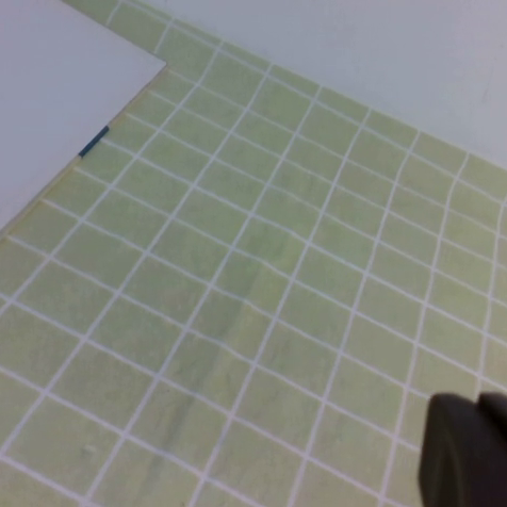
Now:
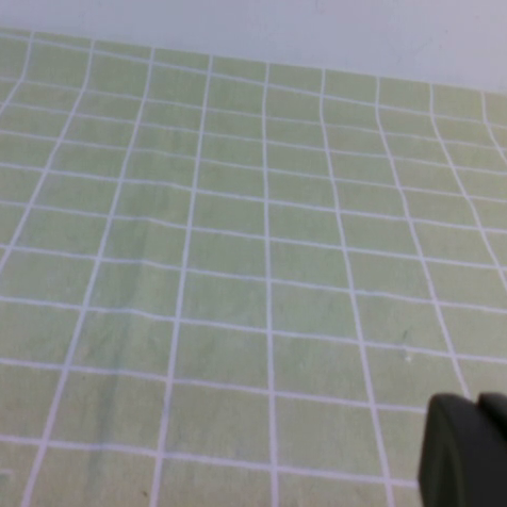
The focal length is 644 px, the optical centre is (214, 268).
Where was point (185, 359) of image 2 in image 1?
[249, 402]
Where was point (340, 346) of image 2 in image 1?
[377, 435]
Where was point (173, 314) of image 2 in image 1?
[252, 358]
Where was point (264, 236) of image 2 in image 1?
[351, 309]
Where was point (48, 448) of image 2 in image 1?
[126, 440]
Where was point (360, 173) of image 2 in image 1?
[461, 271]
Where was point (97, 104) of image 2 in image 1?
[254, 129]
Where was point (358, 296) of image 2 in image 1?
[409, 394]
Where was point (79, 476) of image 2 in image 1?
[142, 471]
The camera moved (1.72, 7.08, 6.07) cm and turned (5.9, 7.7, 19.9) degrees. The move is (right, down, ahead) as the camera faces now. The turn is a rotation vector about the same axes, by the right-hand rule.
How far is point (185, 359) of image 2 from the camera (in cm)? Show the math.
Match in image 1: (249, 402)
Lens distortion: small
Without the rotation = (249, 402) rotated by (-5.9, -7.7, -19.9) degrees = (220, 466)
Parallax in y = 466 - 359 = 107 px
Pixels from centre = 466 - 268 = 198 px
Depth = (focal length * move down - pixels from centre * move ahead) / parallax = (644 * 7.08 - 198 * 6.07) / 107 = (4559.52 - 1201.86) / 107 = 3357.66 / 107 = 31.4 cm
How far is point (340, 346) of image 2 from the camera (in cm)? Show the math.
Match in image 1: (377, 435)
Lens distortion: small
Without the rotation = (377, 435) rotated by (-5.9, -7.7, -19.9) degrees = (350, 449)
Parallax in y = 449 - 346 = 103 px
Pixels from centre = 449 - 268 = 181 px
Depth = (focal length * move down - pixels from centre * move ahead) / parallax = (644 * 7.08 - 181 * 6.07) / 103 = (4559.52 - 1098.67) / 103 = 3460.85 / 103 = 33.6 cm
